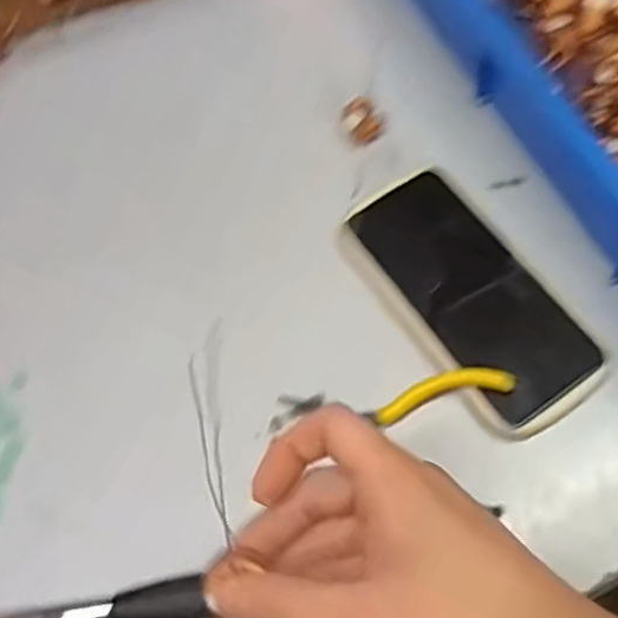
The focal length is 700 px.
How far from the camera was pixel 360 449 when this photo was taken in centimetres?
24.8

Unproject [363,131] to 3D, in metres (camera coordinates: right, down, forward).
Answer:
(0.037, -0.114, 0.447)

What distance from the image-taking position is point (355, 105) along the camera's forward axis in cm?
44.6

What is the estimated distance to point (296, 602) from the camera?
0.769 feet

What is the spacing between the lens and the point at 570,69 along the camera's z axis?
42.1 cm

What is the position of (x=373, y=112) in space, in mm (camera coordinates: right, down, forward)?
(43, -126, 444)

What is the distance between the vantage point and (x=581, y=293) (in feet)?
1.345

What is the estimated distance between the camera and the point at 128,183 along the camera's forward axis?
454 mm

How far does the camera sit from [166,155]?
457 millimetres

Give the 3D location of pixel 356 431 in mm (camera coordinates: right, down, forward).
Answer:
(19, 45, 257)

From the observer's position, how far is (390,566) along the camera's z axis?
225 millimetres

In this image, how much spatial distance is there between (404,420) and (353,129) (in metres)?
0.189

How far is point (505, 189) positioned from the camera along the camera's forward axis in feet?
1.397
